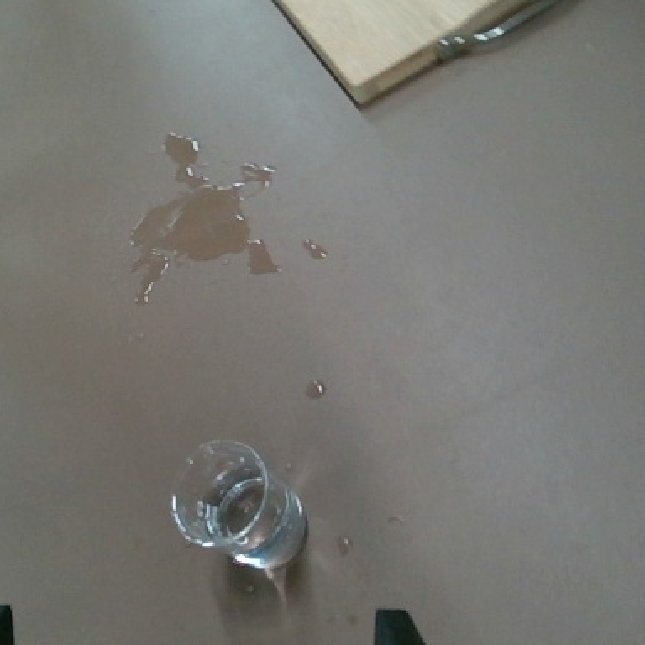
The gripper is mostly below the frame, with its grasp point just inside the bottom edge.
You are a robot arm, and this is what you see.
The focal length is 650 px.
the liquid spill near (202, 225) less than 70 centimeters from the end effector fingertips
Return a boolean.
true
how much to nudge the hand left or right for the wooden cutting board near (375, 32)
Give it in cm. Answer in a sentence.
To line the gripper up with the wooden cutting board near (375, 32), it needs to move 11.0 centimeters right.
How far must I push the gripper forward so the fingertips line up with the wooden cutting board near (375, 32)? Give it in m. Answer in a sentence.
The fingertips would draw even with the wooden cutting board near (375, 32) after a forward move of 0.334 meters.
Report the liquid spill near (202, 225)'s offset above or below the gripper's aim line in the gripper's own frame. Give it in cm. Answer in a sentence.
For the arm to point straight at the liquid spill near (202, 225), its up/down shift in the gripper's own frame is 14.1 centimeters up.
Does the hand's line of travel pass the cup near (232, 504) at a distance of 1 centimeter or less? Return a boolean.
false
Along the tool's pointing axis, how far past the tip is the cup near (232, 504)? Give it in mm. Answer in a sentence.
The remaining forward travel before the fingers are even with the cup near (232, 504) is 181 millimeters.
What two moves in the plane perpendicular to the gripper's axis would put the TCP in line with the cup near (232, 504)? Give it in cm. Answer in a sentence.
The in-plane displacement from the gripper axis to the cup near (232, 504) amounts to 0.7 centimeters right and 2.3 centimeters down.
